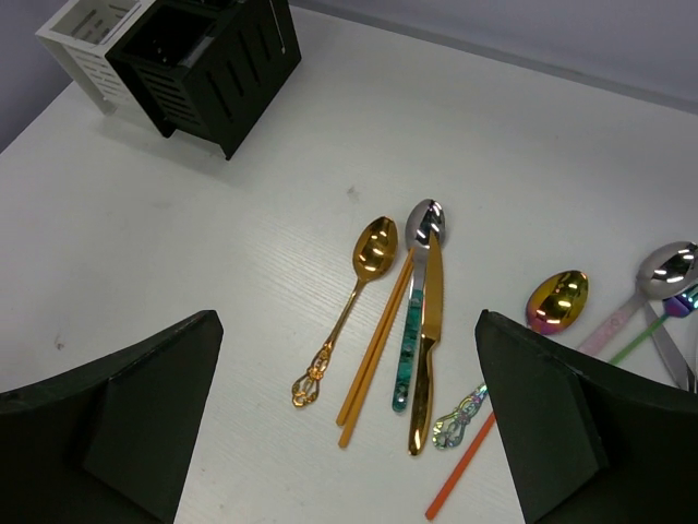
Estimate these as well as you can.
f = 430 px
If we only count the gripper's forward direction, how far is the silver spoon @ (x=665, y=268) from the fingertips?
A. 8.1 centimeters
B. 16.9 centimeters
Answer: B
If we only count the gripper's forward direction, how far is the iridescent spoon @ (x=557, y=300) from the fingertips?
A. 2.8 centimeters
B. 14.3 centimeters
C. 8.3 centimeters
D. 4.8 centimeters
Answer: B
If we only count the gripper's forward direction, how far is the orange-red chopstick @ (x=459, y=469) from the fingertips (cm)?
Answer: 2.1 centimeters
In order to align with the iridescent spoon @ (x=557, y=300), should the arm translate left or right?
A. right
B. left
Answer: A
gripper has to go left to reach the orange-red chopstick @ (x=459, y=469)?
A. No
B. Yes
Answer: A
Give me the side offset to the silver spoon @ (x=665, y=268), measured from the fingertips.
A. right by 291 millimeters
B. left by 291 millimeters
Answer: A
